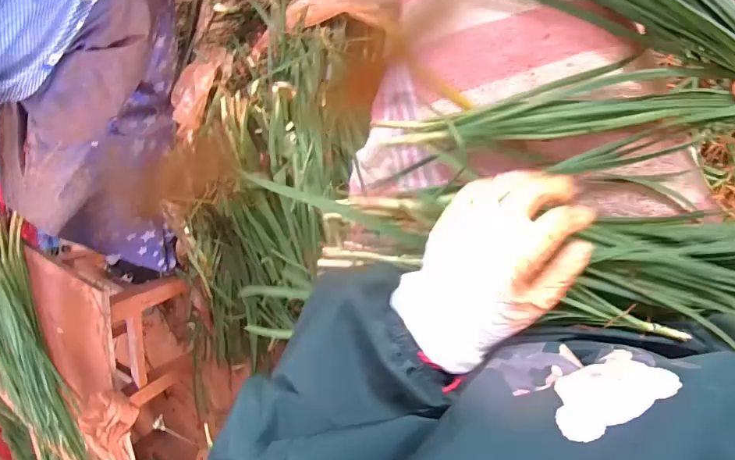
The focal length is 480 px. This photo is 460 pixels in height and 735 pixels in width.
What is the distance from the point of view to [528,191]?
0.276 metres

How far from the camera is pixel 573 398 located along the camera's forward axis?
0.719 feet

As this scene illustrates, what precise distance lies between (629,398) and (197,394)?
114.5cm

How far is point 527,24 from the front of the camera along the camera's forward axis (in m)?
0.323

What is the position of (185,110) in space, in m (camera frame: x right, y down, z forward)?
(-0.308, -0.182, 0.730)

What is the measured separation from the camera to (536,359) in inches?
11.28

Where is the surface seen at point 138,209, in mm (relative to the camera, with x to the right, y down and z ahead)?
(-433, -29, 819)

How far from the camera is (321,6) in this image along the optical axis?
0.728 m

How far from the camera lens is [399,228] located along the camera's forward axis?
0.366 m

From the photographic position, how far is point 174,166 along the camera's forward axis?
2.703ft

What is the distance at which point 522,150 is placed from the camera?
350 mm

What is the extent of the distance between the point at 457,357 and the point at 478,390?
3.8 centimetres

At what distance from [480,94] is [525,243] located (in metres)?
0.139

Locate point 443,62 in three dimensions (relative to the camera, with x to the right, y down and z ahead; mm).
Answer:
(55, -129, 352)

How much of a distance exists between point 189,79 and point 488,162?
589mm

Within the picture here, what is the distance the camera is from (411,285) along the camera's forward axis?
0.312 metres
